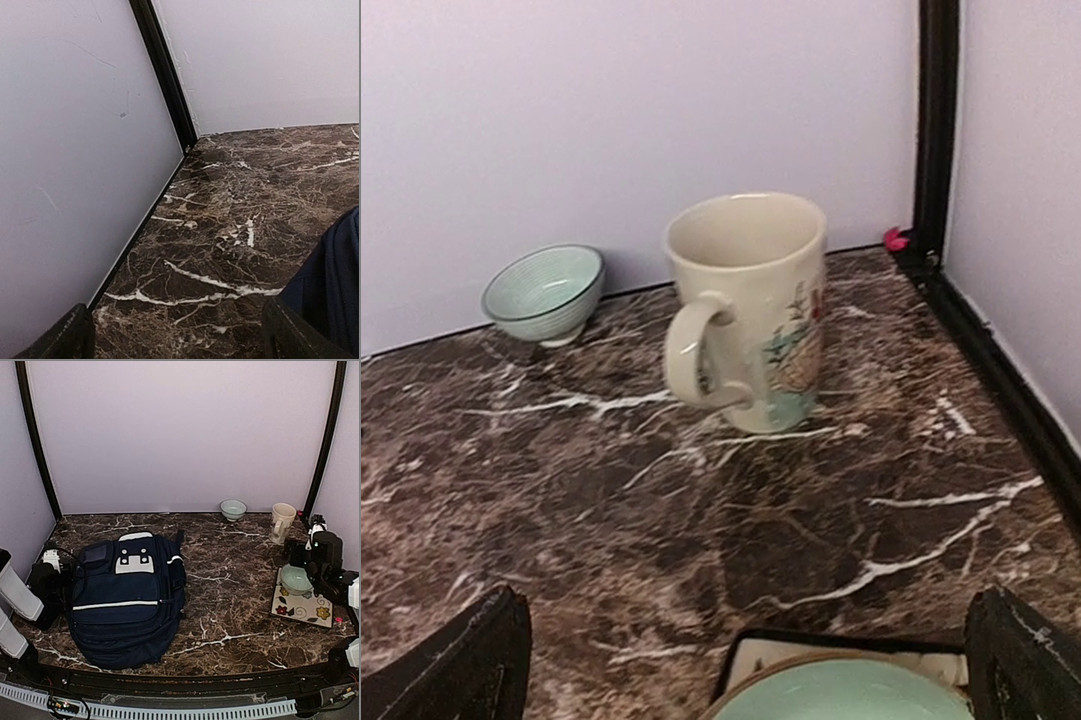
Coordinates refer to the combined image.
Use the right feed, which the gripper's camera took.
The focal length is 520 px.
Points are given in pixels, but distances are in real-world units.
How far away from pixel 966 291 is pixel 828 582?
359 millimetres

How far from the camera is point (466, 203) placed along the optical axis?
1.461ft

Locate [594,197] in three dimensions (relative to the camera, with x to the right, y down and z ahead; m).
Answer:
(-0.120, -0.152, 0.465)

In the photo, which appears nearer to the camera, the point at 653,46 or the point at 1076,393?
the point at 1076,393

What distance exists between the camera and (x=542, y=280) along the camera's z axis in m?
0.467

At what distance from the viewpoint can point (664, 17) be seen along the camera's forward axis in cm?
36.8

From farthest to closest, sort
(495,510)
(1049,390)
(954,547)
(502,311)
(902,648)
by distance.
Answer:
1. (502,311)
2. (1049,390)
3. (495,510)
4. (954,547)
5. (902,648)

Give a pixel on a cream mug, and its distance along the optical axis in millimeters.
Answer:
(746, 314), 273 millimeters

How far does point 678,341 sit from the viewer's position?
0.250 metres

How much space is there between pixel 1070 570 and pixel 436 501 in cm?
43.0

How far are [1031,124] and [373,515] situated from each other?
1.953 ft

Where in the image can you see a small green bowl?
[544,290]

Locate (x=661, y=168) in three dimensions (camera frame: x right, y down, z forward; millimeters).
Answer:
(-56, -176, 458)

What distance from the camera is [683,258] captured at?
29.6 centimetres

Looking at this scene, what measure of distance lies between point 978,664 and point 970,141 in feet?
1.501

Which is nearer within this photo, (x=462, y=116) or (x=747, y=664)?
(x=747, y=664)

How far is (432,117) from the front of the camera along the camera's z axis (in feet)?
1.268

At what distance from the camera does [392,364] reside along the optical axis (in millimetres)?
487

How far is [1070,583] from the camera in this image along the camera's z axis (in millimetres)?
231
